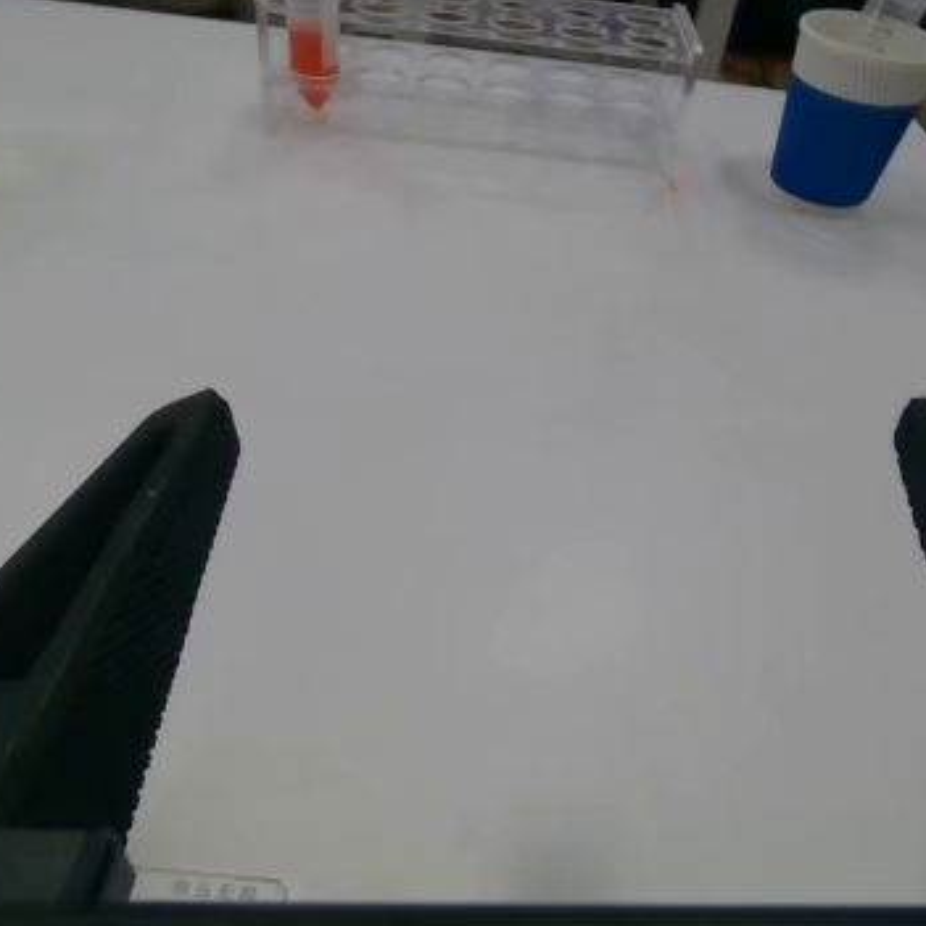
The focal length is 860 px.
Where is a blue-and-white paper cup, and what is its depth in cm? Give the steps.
Position in the image: (864, 69)
Opposite edges: (788, 97), (906, 125)
Span in pixels = sqrt((906 - 788)**2 + (125 - 97)**2) = 121 px
Real span ~ 6.3 cm
Depth = focal length * real span / span in pixels = 860 * 6.3 / 121 = 44.8 cm
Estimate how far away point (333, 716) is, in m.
0.238
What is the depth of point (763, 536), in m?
0.306
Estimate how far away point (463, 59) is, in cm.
49.2
